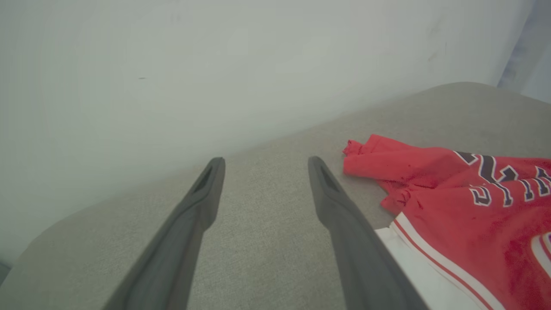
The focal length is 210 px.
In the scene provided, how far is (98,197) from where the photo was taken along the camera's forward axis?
55.3cm

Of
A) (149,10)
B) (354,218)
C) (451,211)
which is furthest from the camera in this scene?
(149,10)

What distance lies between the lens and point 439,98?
50.7cm

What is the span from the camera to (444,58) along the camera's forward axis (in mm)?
710

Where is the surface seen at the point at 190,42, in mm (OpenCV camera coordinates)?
(-177, -225, 438)

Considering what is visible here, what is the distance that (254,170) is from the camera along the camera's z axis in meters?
0.39

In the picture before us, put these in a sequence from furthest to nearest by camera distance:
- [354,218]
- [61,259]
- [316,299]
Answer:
[61,259] → [316,299] → [354,218]

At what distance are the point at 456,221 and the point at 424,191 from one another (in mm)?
45

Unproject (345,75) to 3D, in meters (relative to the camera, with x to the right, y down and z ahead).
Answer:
(0.210, -0.215, 0.613)

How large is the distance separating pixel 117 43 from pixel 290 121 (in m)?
0.44

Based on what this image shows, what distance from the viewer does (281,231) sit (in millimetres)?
274

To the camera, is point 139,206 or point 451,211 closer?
point 451,211

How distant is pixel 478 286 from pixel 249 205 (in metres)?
0.27

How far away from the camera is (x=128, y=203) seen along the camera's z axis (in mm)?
370

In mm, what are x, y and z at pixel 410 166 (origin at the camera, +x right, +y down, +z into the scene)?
(179, 23, 273)

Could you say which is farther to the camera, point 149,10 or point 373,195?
point 149,10

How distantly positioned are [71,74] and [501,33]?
1.35 m

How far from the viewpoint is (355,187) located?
313 mm

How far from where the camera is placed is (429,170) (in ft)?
0.90

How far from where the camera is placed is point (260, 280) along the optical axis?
232mm

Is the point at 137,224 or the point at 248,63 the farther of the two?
the point at 248,63

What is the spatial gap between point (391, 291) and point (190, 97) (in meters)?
0.53

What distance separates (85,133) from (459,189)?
2.267 ft
